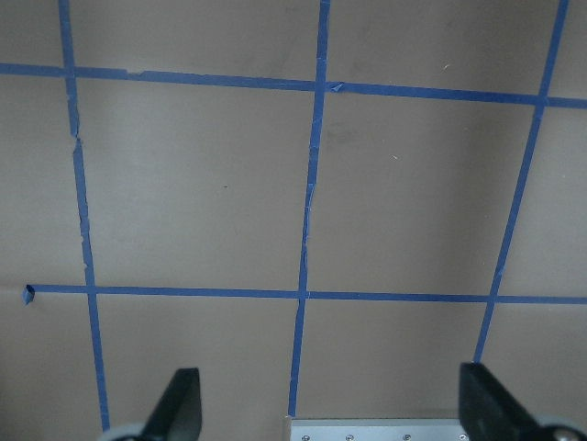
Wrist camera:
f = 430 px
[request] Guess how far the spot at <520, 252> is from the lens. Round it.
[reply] The depth is 50 cm.
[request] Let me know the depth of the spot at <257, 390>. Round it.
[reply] Its depth is about 54 cm.
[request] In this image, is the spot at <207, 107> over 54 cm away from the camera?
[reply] Nope.
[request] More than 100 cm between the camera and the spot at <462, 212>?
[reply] Nope.
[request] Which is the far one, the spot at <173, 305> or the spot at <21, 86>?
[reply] The spot at <173, 305> is deeper.
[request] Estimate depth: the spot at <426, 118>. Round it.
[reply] Around 44 cm.
